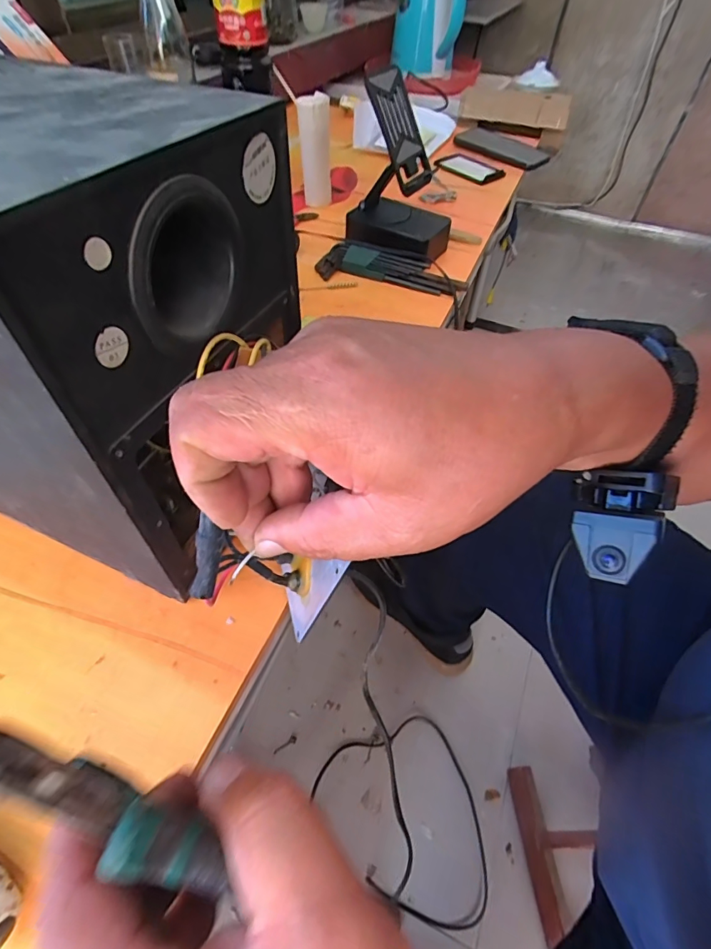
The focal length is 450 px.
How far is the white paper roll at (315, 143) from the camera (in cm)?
62.9
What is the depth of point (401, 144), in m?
0.49
